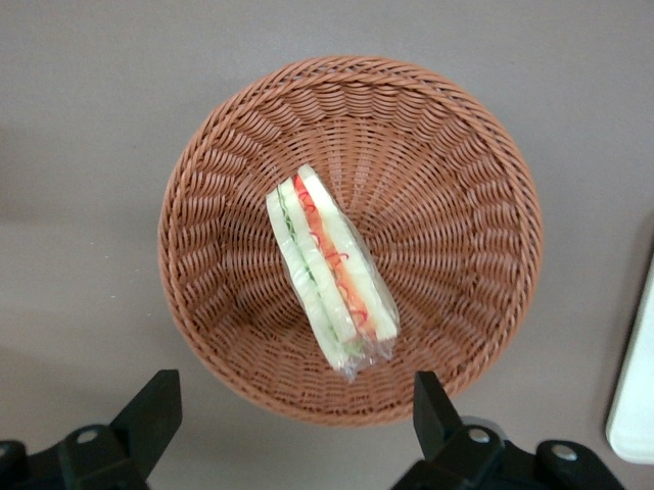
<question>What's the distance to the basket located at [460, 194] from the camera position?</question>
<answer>333 millimeters.</answer>
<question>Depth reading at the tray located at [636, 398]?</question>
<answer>390 millimeters.</answer>
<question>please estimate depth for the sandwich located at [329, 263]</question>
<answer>263 millimeters.</answer>
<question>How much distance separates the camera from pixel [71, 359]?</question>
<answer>381 millimeters.</answer>
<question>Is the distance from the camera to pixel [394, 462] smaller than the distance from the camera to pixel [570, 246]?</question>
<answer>No.</answer>
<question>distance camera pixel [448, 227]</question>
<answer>338 millimeters.</answer>
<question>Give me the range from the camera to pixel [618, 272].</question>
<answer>361 millimeters.</answer>
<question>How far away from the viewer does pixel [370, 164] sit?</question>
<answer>324 millimeters.</answer>
